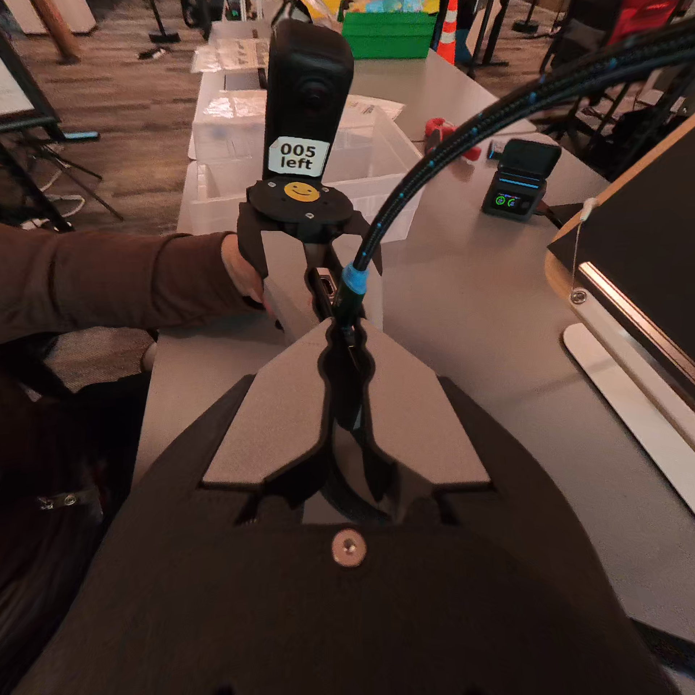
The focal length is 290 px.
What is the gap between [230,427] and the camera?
77 mm

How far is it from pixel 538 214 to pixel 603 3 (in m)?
2.252

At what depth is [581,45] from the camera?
175.5cm

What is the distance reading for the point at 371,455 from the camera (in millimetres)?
73

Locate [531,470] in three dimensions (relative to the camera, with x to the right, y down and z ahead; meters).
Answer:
(0.042, 0.028, 0.067)

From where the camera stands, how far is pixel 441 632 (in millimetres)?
41

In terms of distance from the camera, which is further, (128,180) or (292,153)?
(128,180)

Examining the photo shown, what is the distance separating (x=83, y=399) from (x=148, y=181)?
2099mm

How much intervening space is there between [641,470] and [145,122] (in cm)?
353.7

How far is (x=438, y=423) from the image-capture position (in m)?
0.079

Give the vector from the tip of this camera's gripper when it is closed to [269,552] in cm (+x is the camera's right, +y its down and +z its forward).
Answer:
(-1.3, 4.8, -10.4)

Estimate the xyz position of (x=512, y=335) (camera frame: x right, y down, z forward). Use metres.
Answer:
(0.192, -0.014, 0.340)

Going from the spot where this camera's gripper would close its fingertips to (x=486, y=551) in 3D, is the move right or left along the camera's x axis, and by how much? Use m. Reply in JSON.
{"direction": "right", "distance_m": 0.024}

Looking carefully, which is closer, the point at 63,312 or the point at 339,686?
the point at 339,686

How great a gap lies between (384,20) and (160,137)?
2.253 meters

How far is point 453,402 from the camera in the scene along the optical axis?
8.6cm

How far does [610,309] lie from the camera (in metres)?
0.236

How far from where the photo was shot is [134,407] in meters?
0.458

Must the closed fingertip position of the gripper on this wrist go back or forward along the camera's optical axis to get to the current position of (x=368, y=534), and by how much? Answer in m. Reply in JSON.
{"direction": "back", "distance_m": 0.101}

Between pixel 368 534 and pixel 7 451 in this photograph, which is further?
pixel 7 451

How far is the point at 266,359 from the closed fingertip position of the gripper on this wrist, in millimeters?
188

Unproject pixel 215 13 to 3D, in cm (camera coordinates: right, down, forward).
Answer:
(-105.2, -266.9, 233.0)

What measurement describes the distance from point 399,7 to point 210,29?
0.779m

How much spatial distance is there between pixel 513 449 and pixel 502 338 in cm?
30.1

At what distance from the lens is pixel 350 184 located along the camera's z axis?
1.085 feet

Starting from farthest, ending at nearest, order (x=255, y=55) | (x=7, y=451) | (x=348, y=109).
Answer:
(x=255, y=55) > (x=348, y=109) > (x=7, y=451)

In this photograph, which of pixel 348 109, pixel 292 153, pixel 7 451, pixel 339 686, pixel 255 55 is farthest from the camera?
pixel 255 55
